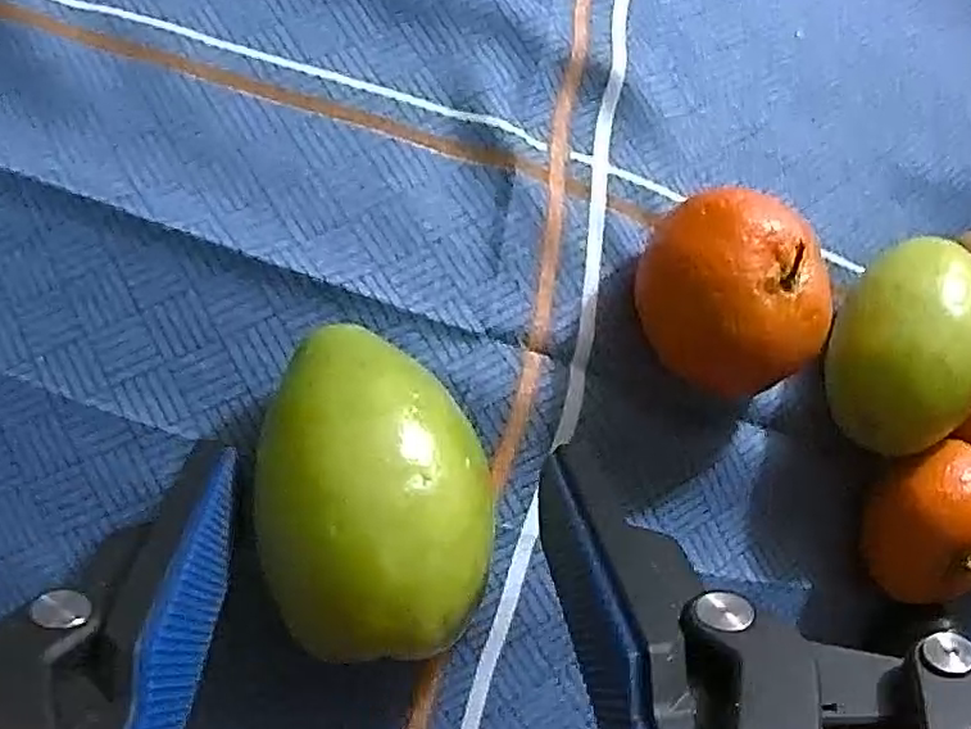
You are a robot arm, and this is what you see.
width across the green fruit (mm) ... 36
